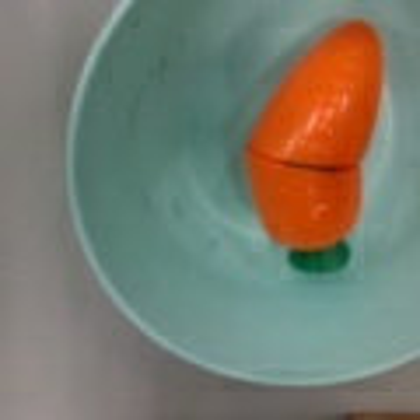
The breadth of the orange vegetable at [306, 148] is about 1.3 inches.
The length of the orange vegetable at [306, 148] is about 2.5 inches.
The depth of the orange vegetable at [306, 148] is 5.8 inches.
